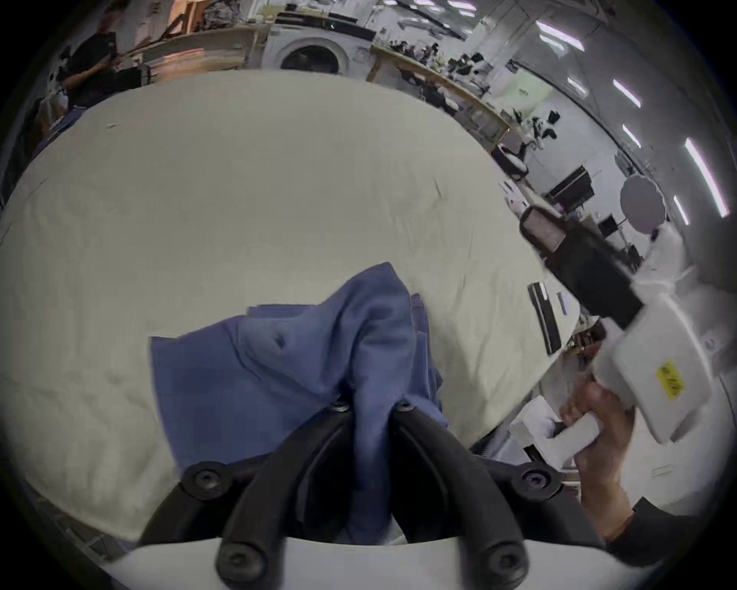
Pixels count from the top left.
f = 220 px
Question: Please compare the spot at <280, 257> and the spot at <509, 226> and say which is nearer to the camera.
Answer: the spot at <280, 257>

Question: Depth estimate for the spot at <506, 276>, please. Give it in cm.
Answer: 36.7 cm

Question: More than 30 cm between the camera and the spot at <362, 131>?
Answer: yes

Question: The spot at <385, 153> is further than the spot at <355, 194> by how much in cm?
Answer: 7.9 cm

Question: distance camera the spot at <462, 336>
Give it in cm.
Answer: 27.5 cm

Question: Tell me the distance between the spot at <462, 336> and the spot at <506, 276>. Give it in cm.
Answer: 19.0 cm

